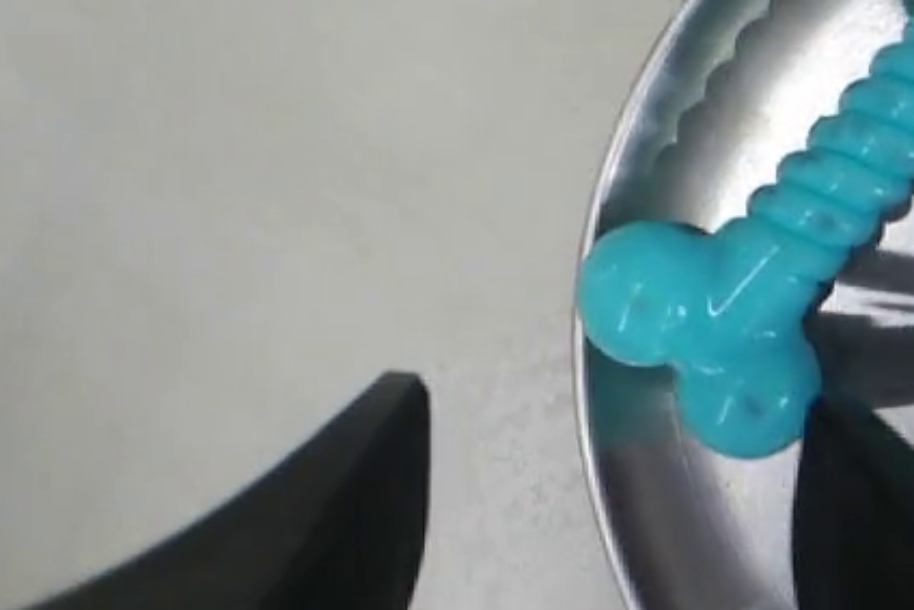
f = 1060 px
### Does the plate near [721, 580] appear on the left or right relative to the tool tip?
right

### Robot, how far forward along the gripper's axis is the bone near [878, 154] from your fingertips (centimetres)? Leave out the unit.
10.2

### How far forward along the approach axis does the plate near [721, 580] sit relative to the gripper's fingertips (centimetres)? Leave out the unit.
9.1

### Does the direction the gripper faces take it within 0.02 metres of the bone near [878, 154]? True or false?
false

